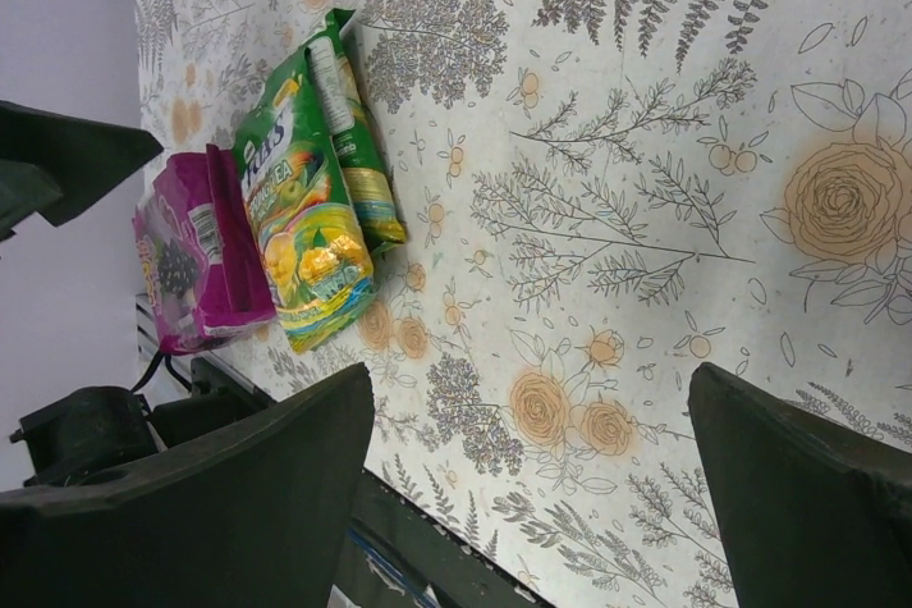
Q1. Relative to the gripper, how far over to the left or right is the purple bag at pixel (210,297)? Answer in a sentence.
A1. The side offset from the fingertips to the purple bag at pixel (210,297) works out to 237 millimeters left.

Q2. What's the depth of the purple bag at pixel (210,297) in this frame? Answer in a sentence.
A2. In this image, the depth of the purple bag at pixel (210,297) is roughly 404 millimeters.

